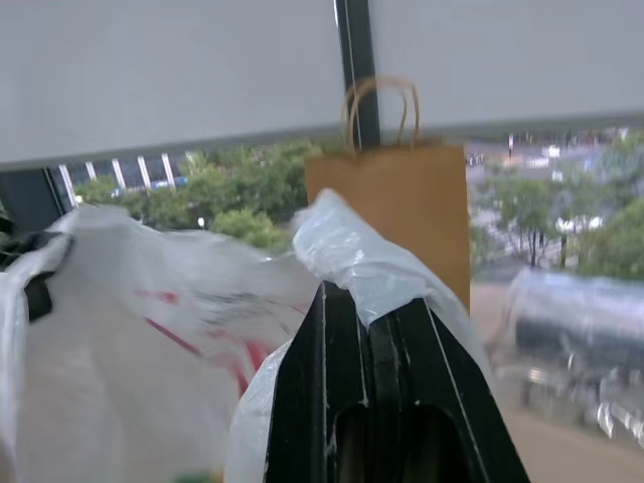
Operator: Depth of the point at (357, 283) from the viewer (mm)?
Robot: 79 mm.
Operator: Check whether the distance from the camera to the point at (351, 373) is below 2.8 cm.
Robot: Nope.
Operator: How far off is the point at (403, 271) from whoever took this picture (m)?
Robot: 0.081 m.
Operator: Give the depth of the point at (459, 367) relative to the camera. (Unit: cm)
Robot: 6.4 cm.
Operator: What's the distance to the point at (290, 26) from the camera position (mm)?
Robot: 709 mm.
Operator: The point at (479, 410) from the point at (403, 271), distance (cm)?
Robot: 3.0 cm.
